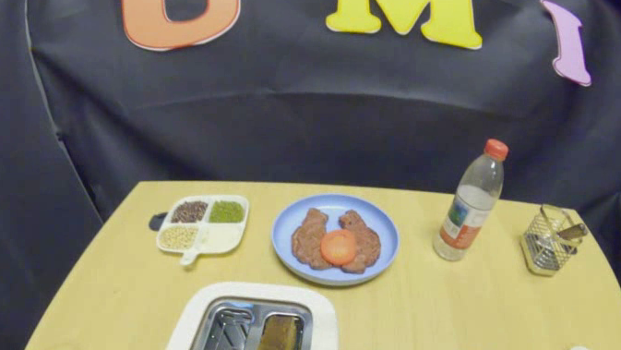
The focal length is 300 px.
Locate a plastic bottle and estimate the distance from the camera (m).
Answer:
(470, 204), 0.385 m

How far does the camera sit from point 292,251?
0.435 m

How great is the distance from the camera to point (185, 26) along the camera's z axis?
533 millimetres

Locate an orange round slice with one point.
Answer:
(340, 246)

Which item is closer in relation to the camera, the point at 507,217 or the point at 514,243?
the point at 514,243

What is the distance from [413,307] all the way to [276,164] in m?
0.491

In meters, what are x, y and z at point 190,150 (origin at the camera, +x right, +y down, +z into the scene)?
(-0.287, -0.080, 0.686)

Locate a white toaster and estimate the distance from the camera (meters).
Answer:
(316, 333), 0.169 meters

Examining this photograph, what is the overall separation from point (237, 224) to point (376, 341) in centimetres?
29.9

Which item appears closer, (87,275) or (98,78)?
(87,275)

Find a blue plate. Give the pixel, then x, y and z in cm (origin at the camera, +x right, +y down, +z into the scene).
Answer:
(377,227), at (11.6, 9.8, 49.1)

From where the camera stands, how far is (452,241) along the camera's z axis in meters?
0.426

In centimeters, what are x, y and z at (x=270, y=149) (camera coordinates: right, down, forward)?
(-9.2, -7.2, 70.3)

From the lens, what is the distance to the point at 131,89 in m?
0.586

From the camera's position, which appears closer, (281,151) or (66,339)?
(66,339)

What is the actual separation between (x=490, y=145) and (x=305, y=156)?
448mm

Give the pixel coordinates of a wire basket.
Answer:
(550, 242)

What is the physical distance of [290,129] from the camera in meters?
0.682

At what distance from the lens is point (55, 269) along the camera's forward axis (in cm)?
54.6

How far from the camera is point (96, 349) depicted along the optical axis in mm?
246

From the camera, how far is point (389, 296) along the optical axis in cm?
37.5

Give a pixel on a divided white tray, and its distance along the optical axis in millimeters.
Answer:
(233, 238), 448 millimeters

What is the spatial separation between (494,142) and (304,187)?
389 mm
